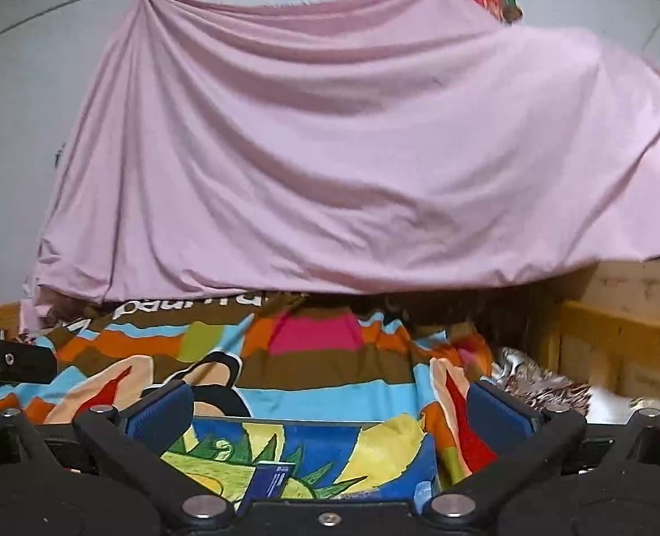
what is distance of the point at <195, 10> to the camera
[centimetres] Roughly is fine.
I'd estimate 100cm.
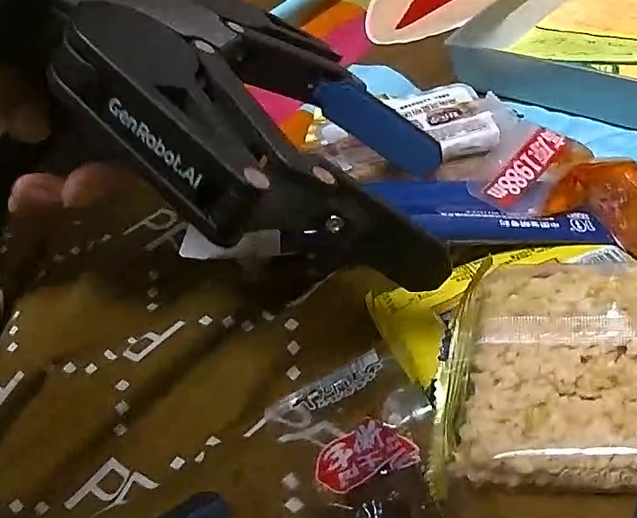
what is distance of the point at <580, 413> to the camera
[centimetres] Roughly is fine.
I'd estimate 16cm.
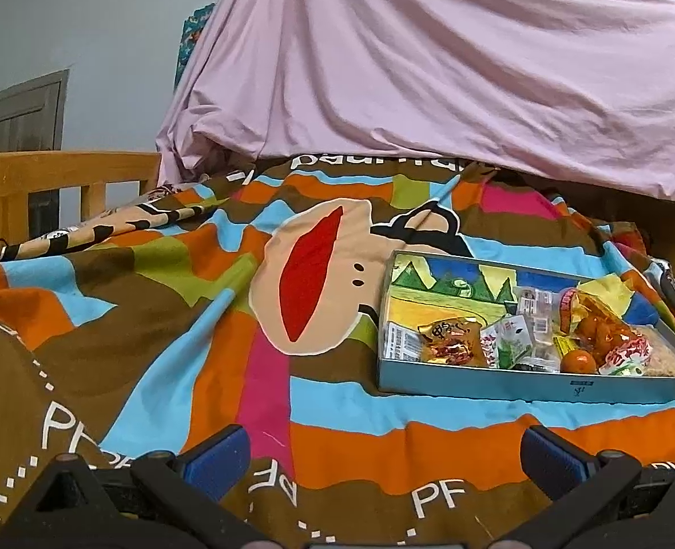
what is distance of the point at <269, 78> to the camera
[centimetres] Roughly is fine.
I'd estimate 92cm.
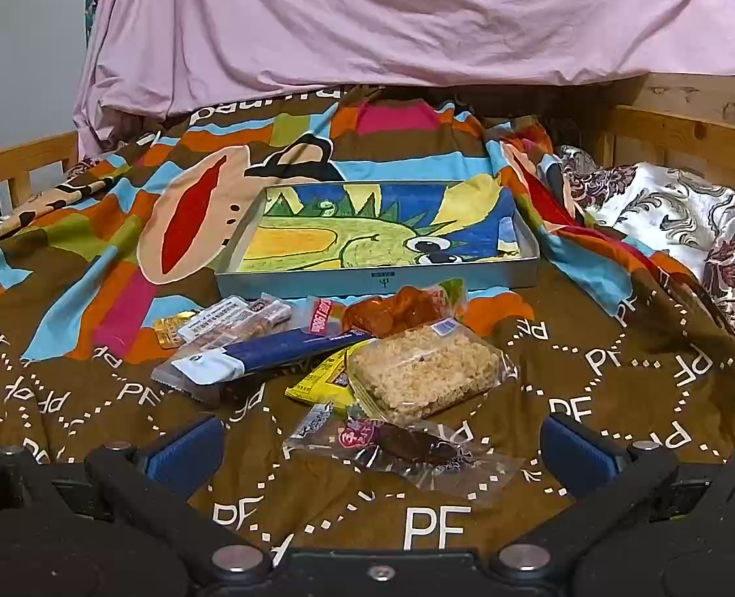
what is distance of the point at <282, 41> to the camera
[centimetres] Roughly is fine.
I'd estimate 90cm.
